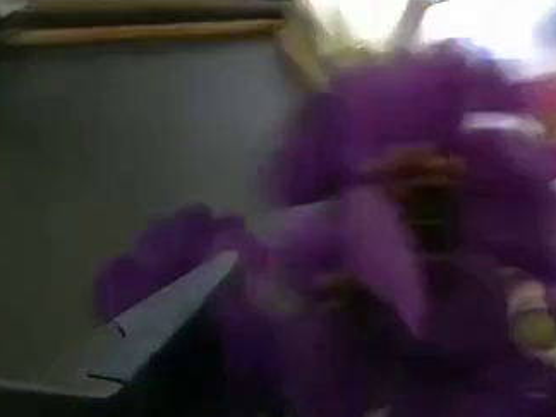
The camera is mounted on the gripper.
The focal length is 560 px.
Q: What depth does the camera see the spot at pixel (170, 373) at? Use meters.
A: 0.076
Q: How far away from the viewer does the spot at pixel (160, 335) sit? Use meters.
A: 0.075
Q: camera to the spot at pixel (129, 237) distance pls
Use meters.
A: 0.475
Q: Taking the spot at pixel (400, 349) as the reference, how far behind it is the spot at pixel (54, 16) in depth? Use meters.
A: 0.511
